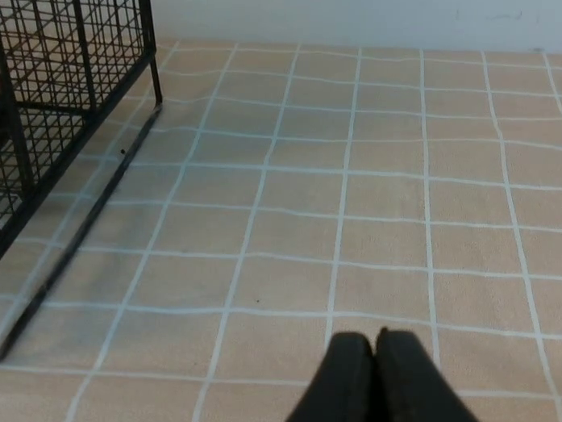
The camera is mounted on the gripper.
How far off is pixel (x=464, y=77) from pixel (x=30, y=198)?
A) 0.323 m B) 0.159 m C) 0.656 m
A) 0.323 m
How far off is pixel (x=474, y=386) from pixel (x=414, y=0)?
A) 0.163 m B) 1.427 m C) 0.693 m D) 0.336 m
D) 0.336 m
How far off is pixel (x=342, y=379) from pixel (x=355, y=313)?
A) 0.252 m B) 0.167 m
A) 0.252 m
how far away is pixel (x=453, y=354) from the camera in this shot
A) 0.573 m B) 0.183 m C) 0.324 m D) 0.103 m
C) 0.324 m
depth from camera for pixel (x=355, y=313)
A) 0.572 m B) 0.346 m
B) 0.346 m
